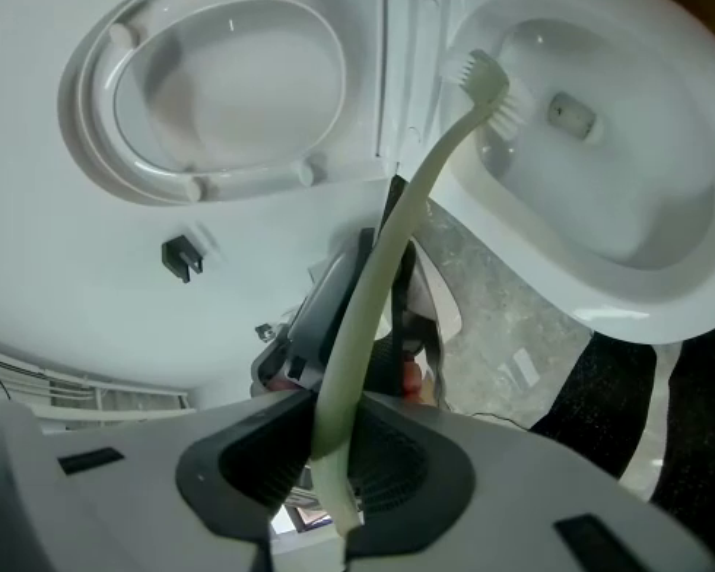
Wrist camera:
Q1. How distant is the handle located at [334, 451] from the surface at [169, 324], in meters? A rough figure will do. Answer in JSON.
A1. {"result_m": 1.49}

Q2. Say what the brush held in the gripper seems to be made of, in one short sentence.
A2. It seems to be made of plastic.

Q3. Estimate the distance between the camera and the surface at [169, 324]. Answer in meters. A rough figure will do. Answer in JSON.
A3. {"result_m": 1.06}

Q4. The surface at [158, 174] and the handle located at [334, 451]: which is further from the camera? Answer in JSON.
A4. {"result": "surface at [158, 174]"}

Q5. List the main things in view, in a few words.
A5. toilet, toilet seat and lid, brush, gripper, person's legs, floor

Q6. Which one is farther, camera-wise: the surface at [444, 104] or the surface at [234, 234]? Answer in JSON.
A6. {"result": "surface at [234, 234]"}

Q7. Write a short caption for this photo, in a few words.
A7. Gripper holding a brush over a toilet

